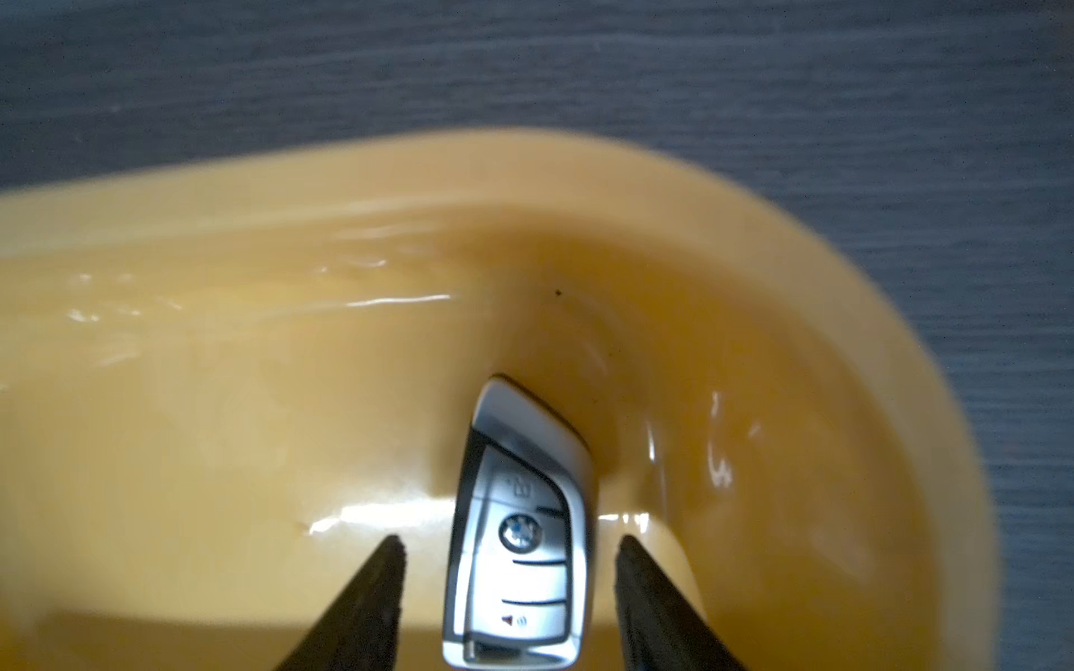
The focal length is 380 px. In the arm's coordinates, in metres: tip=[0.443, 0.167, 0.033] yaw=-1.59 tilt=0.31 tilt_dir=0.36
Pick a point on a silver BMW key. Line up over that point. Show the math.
Silver BMW key: pixel (520, 560)
Spot straight below the gripper: (523, 551)
Offset right in the image ~ 0.000 m
Offset up in the image ~ 0.000 m
Image right, in the arm's axes = (cos(yaw), sin(yaw)) = (cos(-1.59), sin(-1.59)) = (-0.019, -1.000)
Image up, in the arm's axes = (-sin(yaw), cos(yaw)) = (1.000, -0.019)
Move = offset right * image right + offset up * image up = 0.000 * (-0.019, -1.000) + 0.000 * (1.000, -0.019) = (0.000, 0.000) m
Target = tip + move = (0.443, 0.167) + (0.000, 0.000) = (0.443, 0.167) m
Length of the move = sqrt(0.000**2 + 0.000**2) = 0.000 m
Lined up before moving (within 0.02 m)? 0.000 < 0.02, so yes
